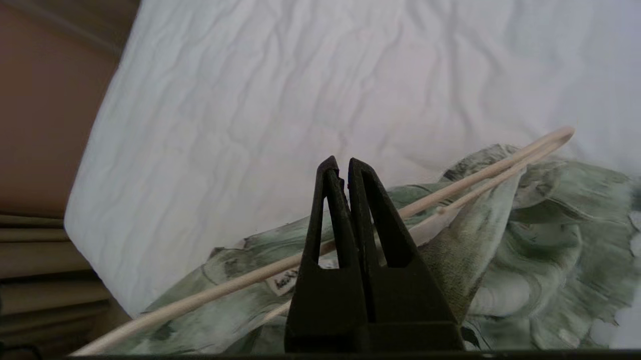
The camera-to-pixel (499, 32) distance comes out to 30.0 centimetres.
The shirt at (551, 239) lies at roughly 22.5 centimetres from the camera.
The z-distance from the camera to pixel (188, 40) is 57.4 centimetres.
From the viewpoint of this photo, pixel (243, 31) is 50.2 centimetres away.
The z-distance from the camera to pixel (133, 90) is 64.3 centimetres.
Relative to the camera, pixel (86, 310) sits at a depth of 157.7 centimetres.
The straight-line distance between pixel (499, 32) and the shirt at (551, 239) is 19.7 centimetres.
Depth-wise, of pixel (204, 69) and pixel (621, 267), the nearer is pixel (621, 267).
